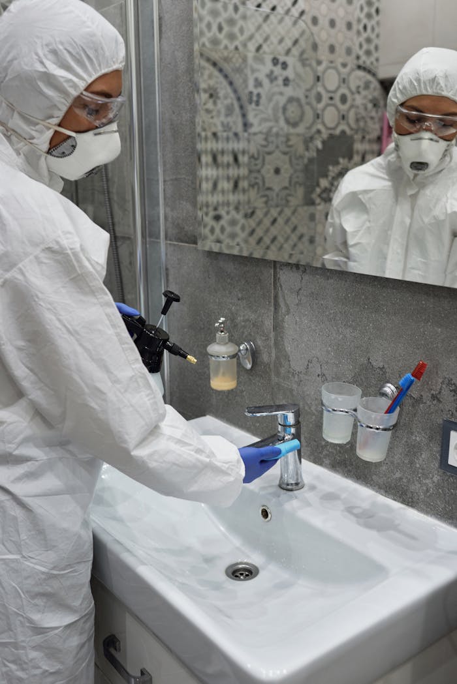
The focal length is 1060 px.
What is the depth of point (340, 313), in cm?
201.8
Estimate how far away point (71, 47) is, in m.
1.738
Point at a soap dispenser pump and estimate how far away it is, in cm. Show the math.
Location: (222, 359)
Opposite edges: (221, 318), (223, 390)
Span in the image = sqrt((223 - 221)**2 + (390 - 318)**2) = 72 px
True span ~ 15.3 cm
Depth = focal length * true span / span in the image = 1060 * 15.3 / 72 = 225.2 cm
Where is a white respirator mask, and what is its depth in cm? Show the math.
Location: (83, 152)
Opposite edges: (47, 166), (119, 137)
Span in the image = sqrt((119 - 47)**2 + (166 - 137)**2) = 78 px
True span ~ 13.5 cm
Depth = focal length * true span / span in the image = 1060 * 13.5 / 78 = 183.5 cm
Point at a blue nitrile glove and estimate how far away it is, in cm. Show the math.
Location: (257, 461)
Opposite edges: (243, 480), (277, 446)
Span in the image = sqrt((277 - 243)**2 + (480 - 446)**2) = 48 px
True span ~ 8.6 cm
Depth = focal length * true span / span in the image = 1060 * 8.6 / 48 = 189.9 cm
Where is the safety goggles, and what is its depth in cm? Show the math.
Location: (98, 108)
Opposite edges: (72, 105), (120, 110)
Span in the image = sqrt((120 - 72)**2 + (110 - 105)**2) = 48 px
True span ~ 8.3 cm
Depth = focal length * true span / span in the image = 1060 * 8.3 / 48 = 183.3 cm
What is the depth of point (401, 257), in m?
1.853
